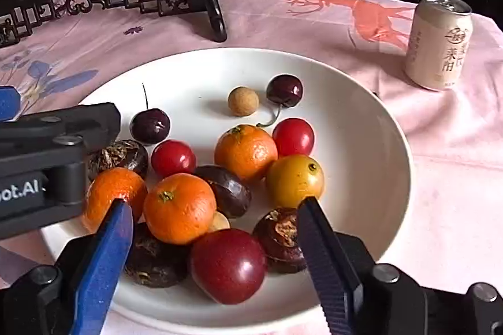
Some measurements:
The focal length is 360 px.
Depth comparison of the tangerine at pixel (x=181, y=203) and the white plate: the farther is the white plate.
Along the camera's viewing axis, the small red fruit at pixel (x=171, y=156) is 9 inches out.
